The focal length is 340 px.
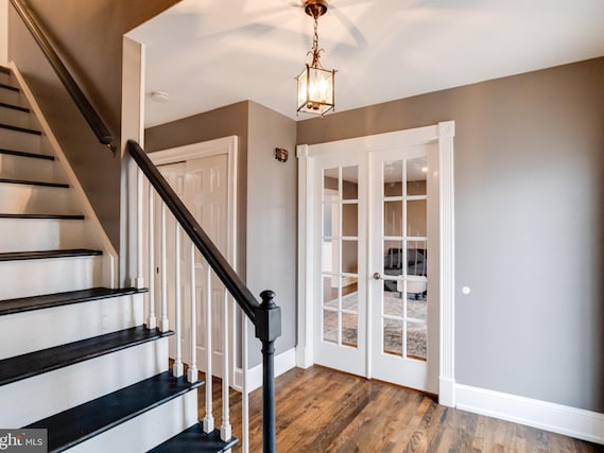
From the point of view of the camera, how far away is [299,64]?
2226 millimetres

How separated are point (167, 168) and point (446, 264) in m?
2.83

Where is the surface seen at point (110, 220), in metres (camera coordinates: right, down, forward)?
(-1.03, -0.03, 1.84)

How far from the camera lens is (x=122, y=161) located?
5.95 ft

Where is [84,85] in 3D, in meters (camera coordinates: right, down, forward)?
(-1.30, -0.85, 2.05)

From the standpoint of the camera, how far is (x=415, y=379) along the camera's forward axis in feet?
8.99

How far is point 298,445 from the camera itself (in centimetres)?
210

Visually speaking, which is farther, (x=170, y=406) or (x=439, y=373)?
(x=439, y=373)

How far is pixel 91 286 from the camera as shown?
1.79 m

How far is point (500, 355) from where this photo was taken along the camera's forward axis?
2.35 meters

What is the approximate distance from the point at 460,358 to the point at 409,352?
42 centimetres

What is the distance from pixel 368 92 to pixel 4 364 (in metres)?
2.67

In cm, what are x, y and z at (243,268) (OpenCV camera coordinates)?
(-49, 36, 284)

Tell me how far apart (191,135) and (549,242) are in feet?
10.1

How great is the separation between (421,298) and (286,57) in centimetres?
208

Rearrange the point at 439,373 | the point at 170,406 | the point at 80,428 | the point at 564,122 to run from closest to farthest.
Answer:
the point at 80,428
the point at 170,406
the point at 564,122
the point at 439,373

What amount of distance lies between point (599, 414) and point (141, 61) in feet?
11.5

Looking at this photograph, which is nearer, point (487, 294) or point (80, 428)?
point (80, 428)

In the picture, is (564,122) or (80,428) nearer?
(80,428)

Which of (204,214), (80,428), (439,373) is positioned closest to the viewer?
(80,428)

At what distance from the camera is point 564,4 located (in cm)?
158

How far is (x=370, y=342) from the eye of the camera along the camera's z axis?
297cm

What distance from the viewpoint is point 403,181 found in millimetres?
2825
